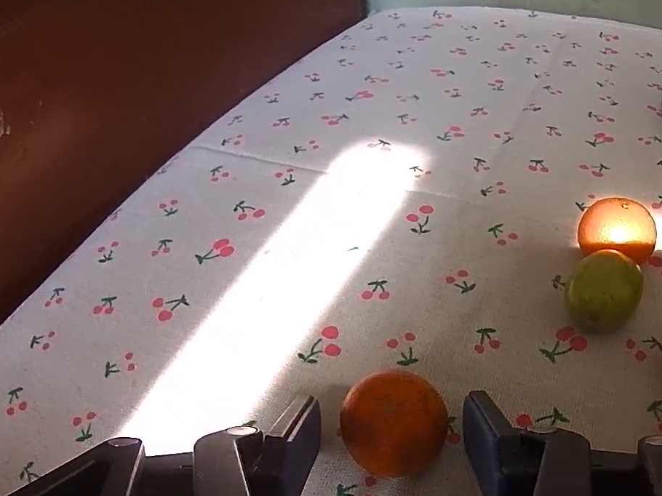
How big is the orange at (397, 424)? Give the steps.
Actual size ≈ 3.1 cm
Edge pixels: (340, 424), (447, 424)
Size in the image = 447 - 340 = 107 px
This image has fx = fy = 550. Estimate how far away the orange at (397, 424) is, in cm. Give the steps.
Depth = focal length · actual size / size in the image = 550 · 3.1 / 107 = 15.9 cm
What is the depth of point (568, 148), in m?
0.286
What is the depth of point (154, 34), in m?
0.270
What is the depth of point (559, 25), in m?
0.431
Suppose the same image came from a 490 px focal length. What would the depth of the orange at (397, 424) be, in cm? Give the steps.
Depth = focal length · actual size / size in the image = 490 · 3.1 / 107 = 14.2 cm
